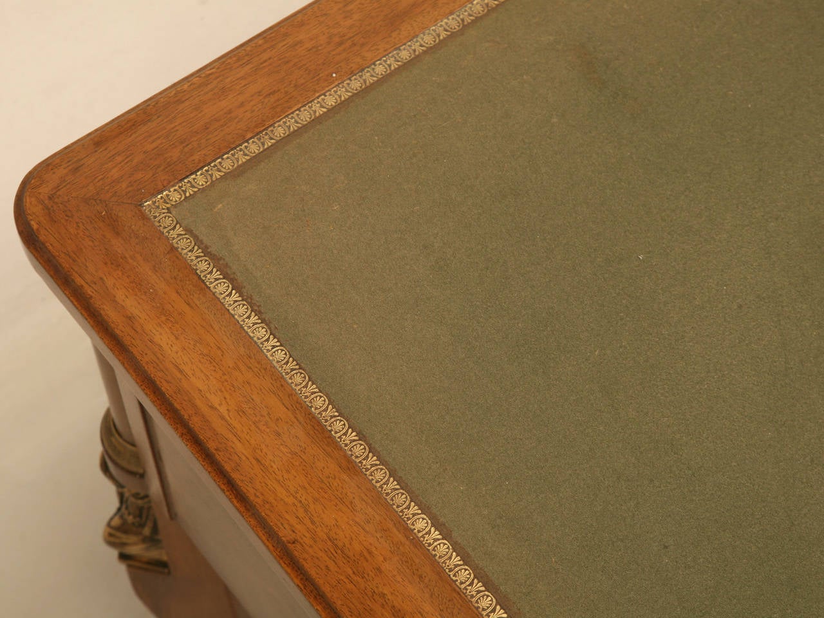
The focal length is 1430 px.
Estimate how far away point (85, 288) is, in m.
0.82
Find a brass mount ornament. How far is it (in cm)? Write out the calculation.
Pixel: (130, 506)
Edge pixels: (107, 409), (147, 570)
Span in pixels = sqrt((147 - 107)^2 + (570 - 409)^2) = 166 px
Real span ≈ 13.0 cm
Depth = focal length * real span / span in pixels = 1430 * 13.0 / 166 = 112.0 cm
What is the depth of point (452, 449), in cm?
80.4
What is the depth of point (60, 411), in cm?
128.5
